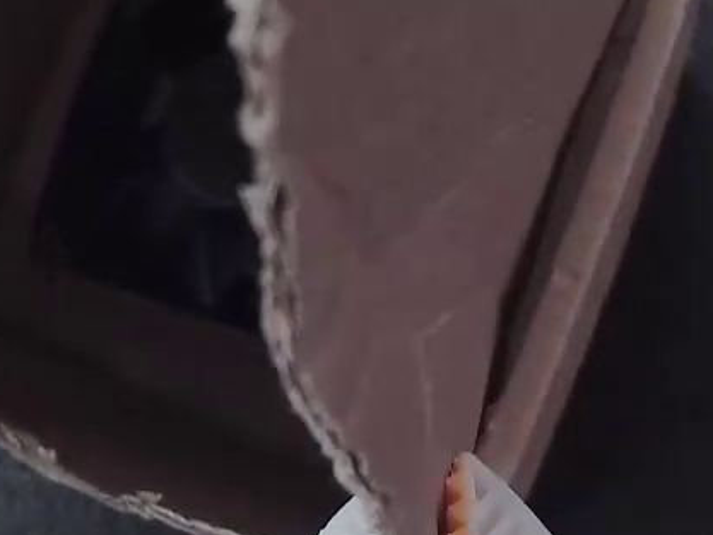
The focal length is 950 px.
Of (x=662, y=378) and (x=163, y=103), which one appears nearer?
(x=662, y=378)

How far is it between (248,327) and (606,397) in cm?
8.7

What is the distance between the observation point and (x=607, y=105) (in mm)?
130

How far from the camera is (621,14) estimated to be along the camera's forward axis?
130 mm

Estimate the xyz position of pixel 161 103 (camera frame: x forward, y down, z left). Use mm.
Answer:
(243, -44, 53)

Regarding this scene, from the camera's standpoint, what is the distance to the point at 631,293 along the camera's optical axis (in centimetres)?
20.9

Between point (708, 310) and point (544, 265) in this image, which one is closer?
point (544, 265)

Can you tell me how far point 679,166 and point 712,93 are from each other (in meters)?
0.021

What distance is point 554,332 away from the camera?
0.431ft

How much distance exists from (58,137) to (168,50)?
40 mm

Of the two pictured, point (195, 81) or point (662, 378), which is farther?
point (195, 81)

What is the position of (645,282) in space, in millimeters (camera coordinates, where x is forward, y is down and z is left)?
(208, 3, -66)

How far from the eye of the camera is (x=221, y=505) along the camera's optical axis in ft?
0.495

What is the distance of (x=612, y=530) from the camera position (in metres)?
0.201

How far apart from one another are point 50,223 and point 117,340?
4.1 cm

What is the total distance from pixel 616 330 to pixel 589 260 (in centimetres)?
8.4

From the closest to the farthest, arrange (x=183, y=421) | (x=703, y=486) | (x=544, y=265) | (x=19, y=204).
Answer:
(x=544, y=265)
(x=703, y=486)
(x=183, y=421)
(x=19, y=204)

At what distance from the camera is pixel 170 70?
9.60 inches

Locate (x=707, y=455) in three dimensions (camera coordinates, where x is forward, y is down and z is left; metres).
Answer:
(0.198, 0.042, -0.079)

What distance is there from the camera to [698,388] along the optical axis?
0.659 feet

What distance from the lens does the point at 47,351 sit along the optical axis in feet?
0.788

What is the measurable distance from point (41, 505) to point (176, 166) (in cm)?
10.0

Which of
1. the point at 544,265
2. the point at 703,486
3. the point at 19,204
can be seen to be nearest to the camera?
the point at 544,265
